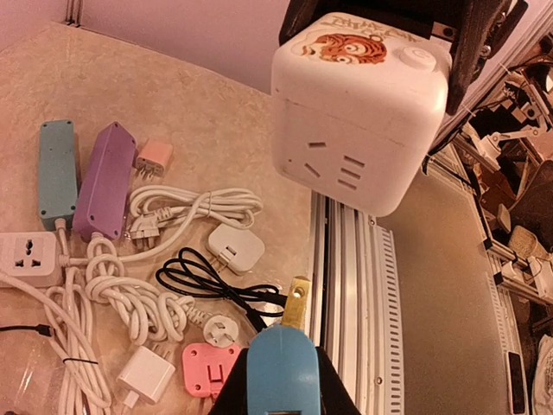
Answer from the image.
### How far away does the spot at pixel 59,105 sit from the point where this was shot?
0.387 m

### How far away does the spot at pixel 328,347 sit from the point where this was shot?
0.360 m

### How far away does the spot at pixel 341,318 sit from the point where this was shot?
0.393 m

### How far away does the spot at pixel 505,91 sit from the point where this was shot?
0.589 m

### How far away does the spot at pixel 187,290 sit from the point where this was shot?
0.325 m

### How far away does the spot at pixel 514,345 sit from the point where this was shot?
0.530 m

